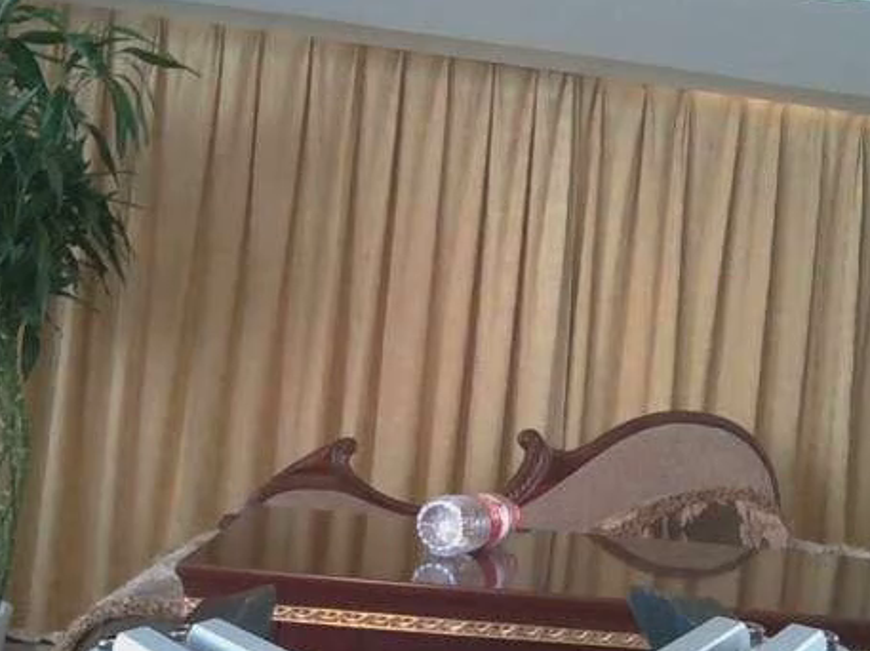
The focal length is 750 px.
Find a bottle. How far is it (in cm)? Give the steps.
Position in the image: (457, 526)
Opposite edges: (466, 496), (470, 551)
Apparent size = sqrt((470 - 466)^2 + (551 - 496)^2) = 55 px
Physical size ≈ 5.7 cm
Distance = focal length * physical size / apparent size = 750 * 5.7 / 55 = 77.7 cm
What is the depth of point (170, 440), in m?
2.75
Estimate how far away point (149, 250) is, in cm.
271.2
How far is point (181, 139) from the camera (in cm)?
272.2
